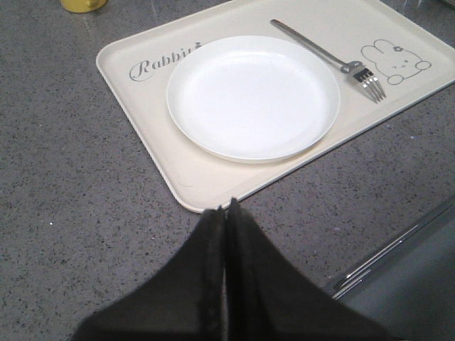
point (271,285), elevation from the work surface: 21 cm
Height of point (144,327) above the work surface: 22 cm
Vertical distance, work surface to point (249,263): 20 cm
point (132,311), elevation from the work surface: 22 cm
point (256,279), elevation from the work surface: 21 cm
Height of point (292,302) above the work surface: 21 cm
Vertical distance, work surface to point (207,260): 20 cm
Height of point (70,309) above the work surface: 0 cm
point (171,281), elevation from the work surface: 21 cm
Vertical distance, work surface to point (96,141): 0 cm
